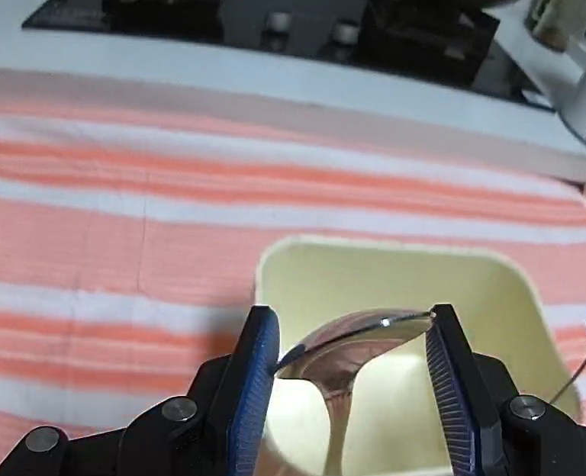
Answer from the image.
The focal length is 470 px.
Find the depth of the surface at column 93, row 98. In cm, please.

The surface at column 93, row 98 sits about 44.0 cm away.

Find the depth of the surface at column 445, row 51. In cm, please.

The surface at column 445, row 51 sits about 65.0 cm away.

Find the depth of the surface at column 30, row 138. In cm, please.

The surface at column 30, row 138 sits about 41.0 cm away.

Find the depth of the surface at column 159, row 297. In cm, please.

The surface at column 159, row 297 sits about 34.2 cm away.

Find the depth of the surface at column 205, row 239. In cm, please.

The surface at column 205, row 239 sits about 39.0 cm away.

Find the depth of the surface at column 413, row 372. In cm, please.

The surface at column 413, row 372 sits about 33.9 cm away.

